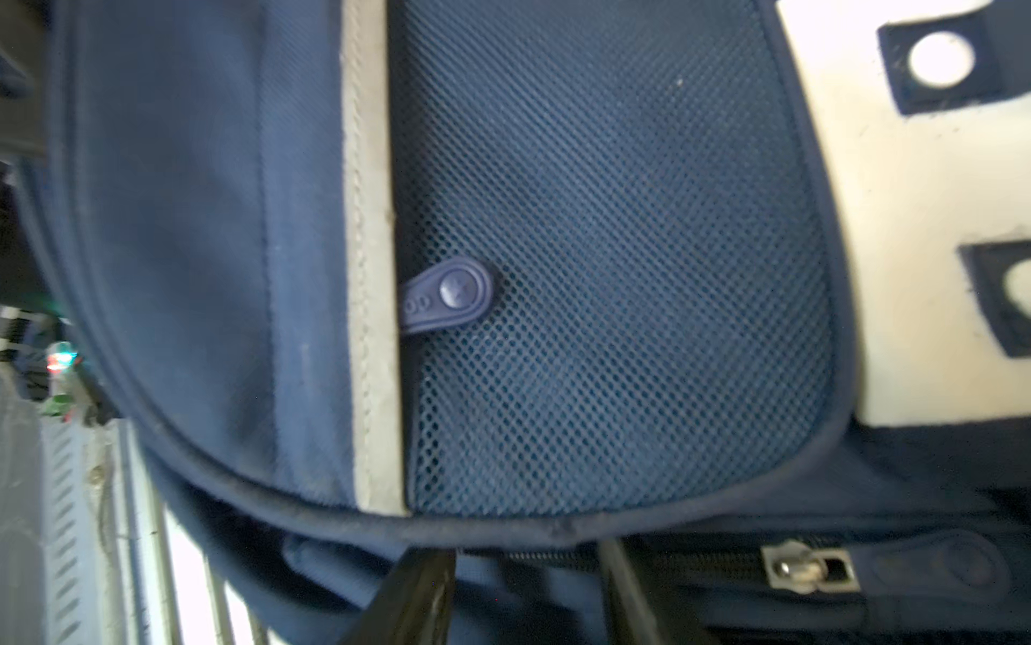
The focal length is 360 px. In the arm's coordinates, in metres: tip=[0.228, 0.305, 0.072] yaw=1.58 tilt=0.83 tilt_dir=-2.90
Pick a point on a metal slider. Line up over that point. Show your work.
Metal slider: pixel (808, 567)
Going straight down, the gripper lands at: (518, 520)
Offset right in the image ~ 0.070 m
Offset up in the image ~ -0.010 m
Image right, in the arm's axes = (cos(yaw), sin(yaw)) = (cos(1.58), sin(1.58)) = (-0.009, 1.000)
Image up, in the arm's axes = (-sin(yaw), cos(yaw)) = (-1.000, -0.009)
Move = offset right * image right + offset up * image up = 0.070 * (-0.009, 1.000) + (-0.010) * (-1.000, -0.009) = (0.009, 0.070) m
Target = tip + move = (0.228, 0.305) + (0.009, 0.070) = (0.237, 0.375) m
Length of the move = sqrt(0.009**2 + 0.070**2) = 0.071 m
Already lined up (within 0.02 m)? 0.071 >= 0.02, so no
